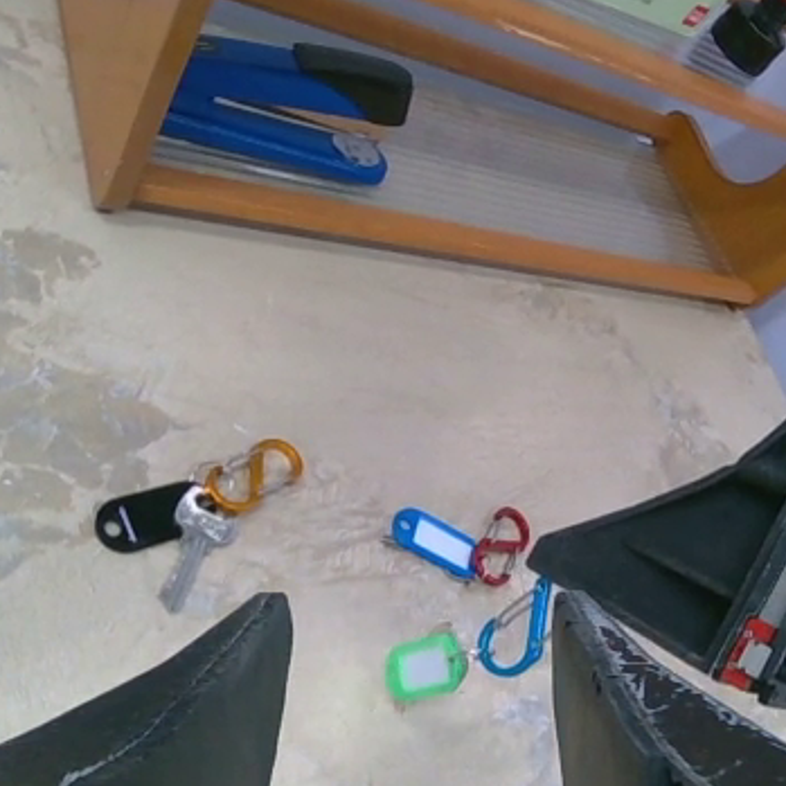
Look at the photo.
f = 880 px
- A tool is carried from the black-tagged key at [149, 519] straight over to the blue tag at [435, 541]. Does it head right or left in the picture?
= right
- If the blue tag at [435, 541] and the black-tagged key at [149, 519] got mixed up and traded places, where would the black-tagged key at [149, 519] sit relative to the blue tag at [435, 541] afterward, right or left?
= right
